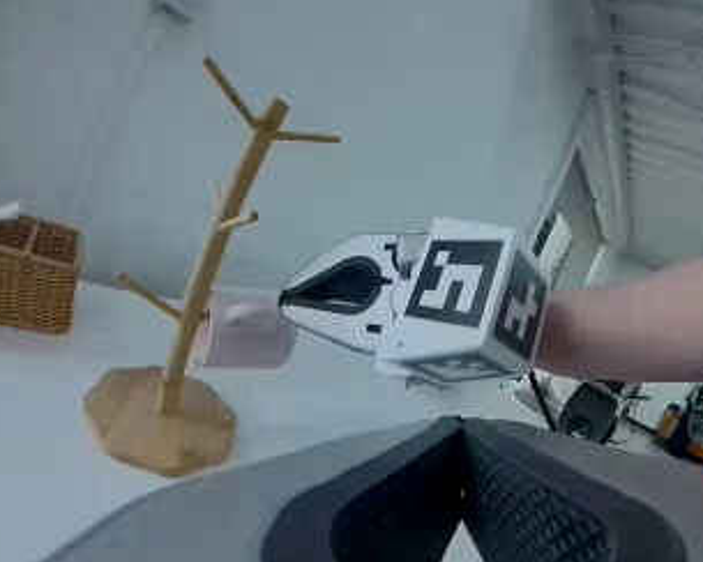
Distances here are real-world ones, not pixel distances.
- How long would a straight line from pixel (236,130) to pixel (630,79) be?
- 234.8 centimeters
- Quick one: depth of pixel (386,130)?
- 94.0 centimeters
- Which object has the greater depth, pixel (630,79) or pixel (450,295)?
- pixel (630,79)
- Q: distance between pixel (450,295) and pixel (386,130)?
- 88.0 centimeters
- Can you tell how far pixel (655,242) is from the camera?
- 338.7 centimeters
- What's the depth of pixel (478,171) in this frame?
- 129.6 centimeters
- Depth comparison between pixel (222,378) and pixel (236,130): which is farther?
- pixel (236,130)
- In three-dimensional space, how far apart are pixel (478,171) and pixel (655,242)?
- 401.0 centimeters
